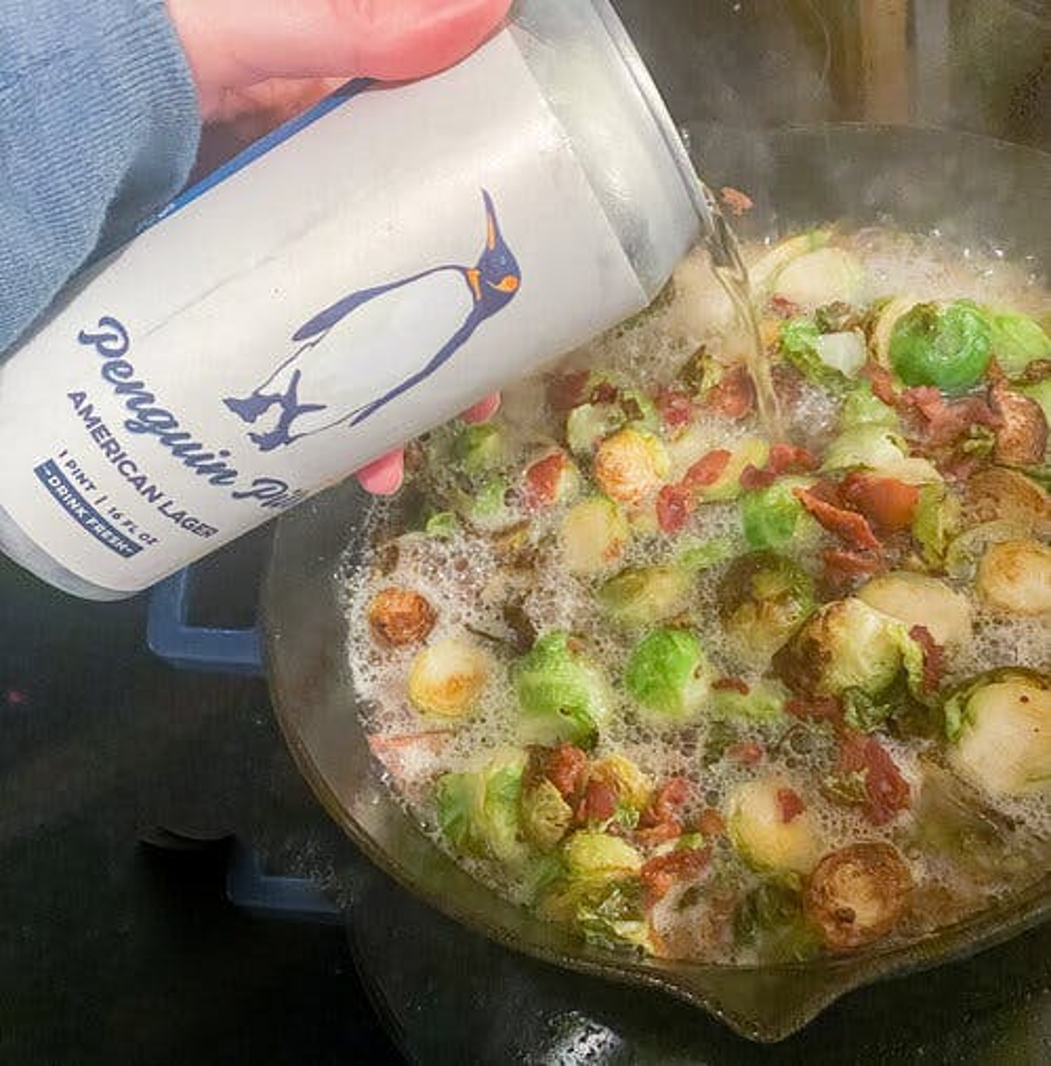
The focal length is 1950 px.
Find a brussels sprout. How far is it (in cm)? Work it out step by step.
Pixel: (841, 652)
Endpoints: (774, 665), (900, 640)
Span in pixels = √((900 − 774)² + (665 − 640)²) = 128 px
True span ≈ 3.9 cm
Distance = focal length × true span / span in pixels = 1950 × 3.9 / 128 = 59.4 cm
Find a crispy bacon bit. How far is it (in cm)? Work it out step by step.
Pixel: (875, 776)
Endpoints: (850, 732), (896, 814)
Span in pixels = √((896 − 850)² + (814 − 732)²) = 94 px
True span ≈ 2.9 cm
Distance = focal length × true span / span in pixels = 1950 × 2.9 / 94 = 60.2 cm
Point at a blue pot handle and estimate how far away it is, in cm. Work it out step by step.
Pixel: (198, 638)
Endpoints: (150, 604), (261, 673)
Span in pixels = √((261 − 150)² + (673 − 604)²) = 131 px
True span ≈ 4.4 cm
Distance = focal length × true span / span in pixels = 1950 × 4.4 / 131 = 65.5 cm
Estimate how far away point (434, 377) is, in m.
0.50
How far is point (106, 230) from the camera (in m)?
0.51
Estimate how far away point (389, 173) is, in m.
0.48
